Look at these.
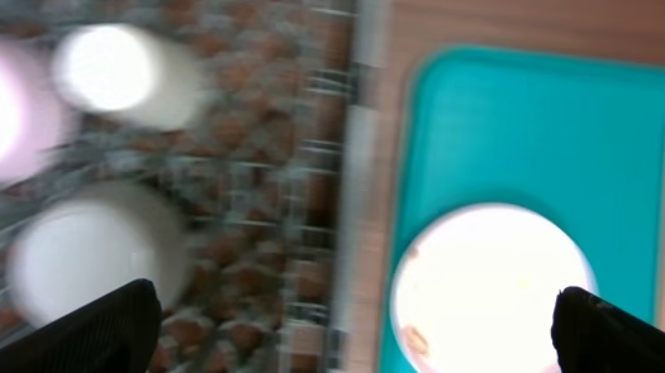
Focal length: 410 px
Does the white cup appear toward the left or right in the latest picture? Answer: left
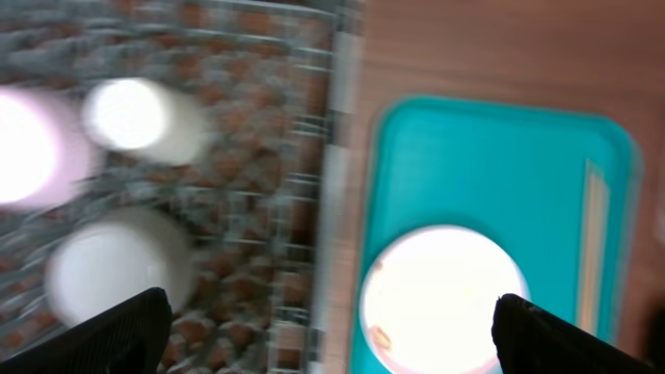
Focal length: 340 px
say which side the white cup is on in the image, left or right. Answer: left
